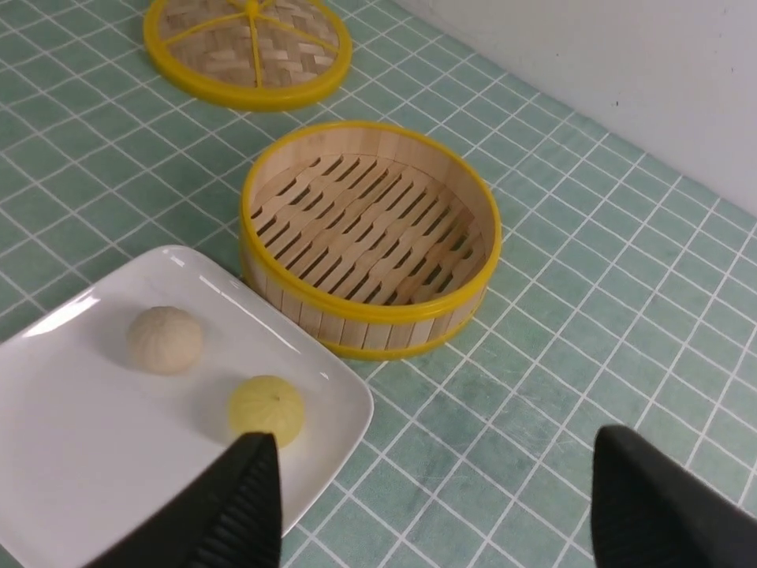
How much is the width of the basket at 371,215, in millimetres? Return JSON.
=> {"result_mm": 228}
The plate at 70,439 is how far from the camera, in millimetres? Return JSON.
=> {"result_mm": 496}
